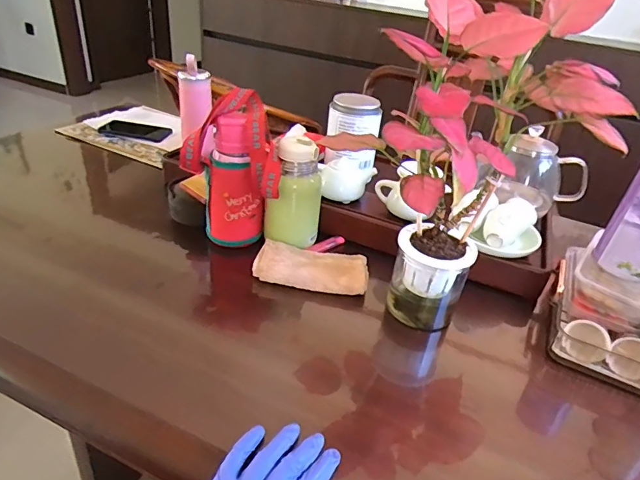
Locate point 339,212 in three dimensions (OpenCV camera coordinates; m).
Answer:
(0.035, -0.048, 0.787)

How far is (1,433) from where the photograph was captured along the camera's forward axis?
1442 millimetres

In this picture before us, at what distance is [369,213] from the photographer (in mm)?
835

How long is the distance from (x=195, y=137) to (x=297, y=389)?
1.42 m

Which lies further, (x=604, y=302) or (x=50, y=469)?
(x=50, y=469)

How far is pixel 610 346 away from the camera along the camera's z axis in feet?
1.85

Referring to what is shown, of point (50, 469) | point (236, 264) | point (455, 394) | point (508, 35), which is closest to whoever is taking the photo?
point (508, 35)

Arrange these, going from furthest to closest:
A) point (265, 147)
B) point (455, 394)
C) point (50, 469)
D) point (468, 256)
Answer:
point (50, 469) → point (455, 394) → point (265, 147) → point (468, 256)

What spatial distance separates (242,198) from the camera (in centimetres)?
70.7

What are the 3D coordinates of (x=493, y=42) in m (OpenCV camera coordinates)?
(0.183, -0.207, 0.464)

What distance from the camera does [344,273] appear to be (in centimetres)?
68.2

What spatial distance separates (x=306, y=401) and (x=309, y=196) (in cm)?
134.1

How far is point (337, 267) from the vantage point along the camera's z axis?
689 millimetres

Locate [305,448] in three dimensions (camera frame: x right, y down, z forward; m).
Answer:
(-0.015, 0.210, 0.444)

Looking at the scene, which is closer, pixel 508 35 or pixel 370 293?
pixel 508 35

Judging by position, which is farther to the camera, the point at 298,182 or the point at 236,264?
the point at 236,264

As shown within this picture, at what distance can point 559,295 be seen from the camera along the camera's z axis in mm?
628

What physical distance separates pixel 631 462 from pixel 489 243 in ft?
1.30

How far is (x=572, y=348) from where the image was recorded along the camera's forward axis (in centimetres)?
57.2

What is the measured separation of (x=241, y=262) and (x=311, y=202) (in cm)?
16.6

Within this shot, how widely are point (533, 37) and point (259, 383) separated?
70.93 inches

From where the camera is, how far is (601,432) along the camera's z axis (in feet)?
2.35

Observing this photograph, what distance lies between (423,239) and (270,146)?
0.27 meters
